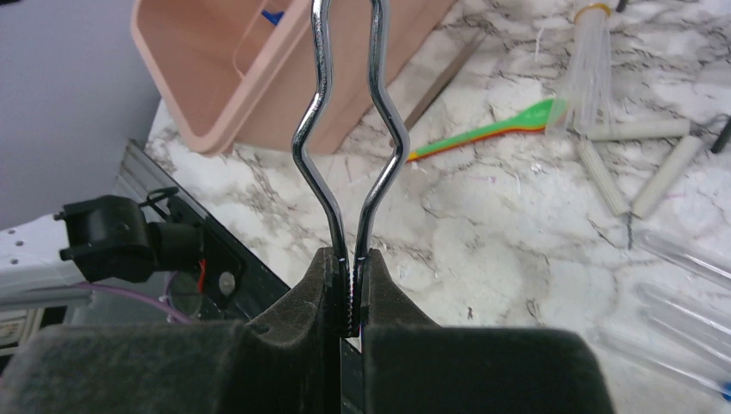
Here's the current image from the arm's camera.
Q: How far does the camera sit from the spot at (572,385)?
A: Approx. 3.1 cm
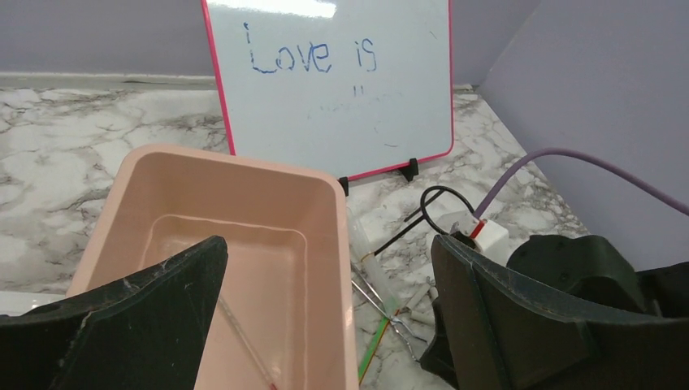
Q: How far does the camera sit from the spot at (23,32)?
A: Approx. 47.5 cm
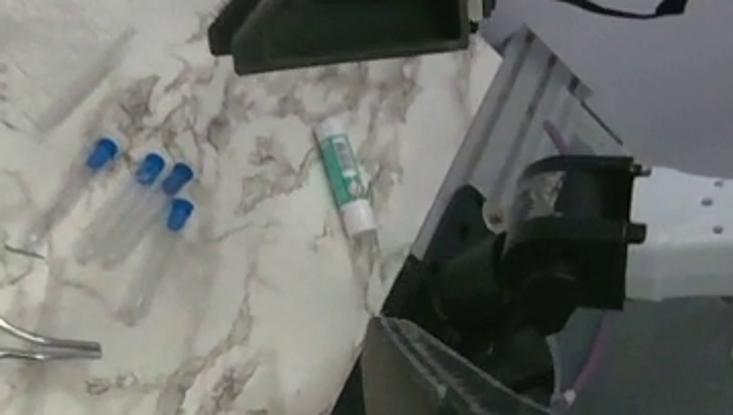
Q: How far does the camera sit from the spot at (475,70)?
A: Approx. 76.8 cm
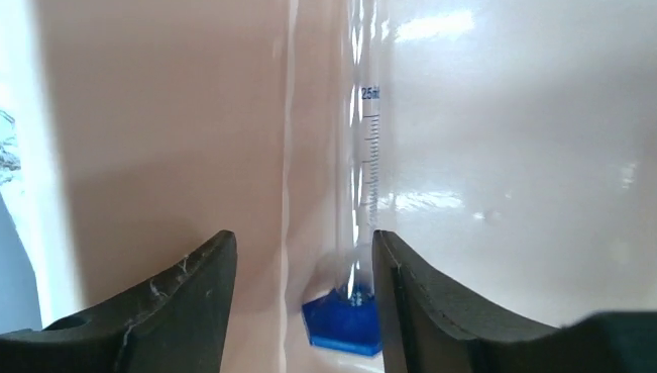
Q: How far does the camera sit from the spot at (43,99)?
A: Approx. 9.0 cm
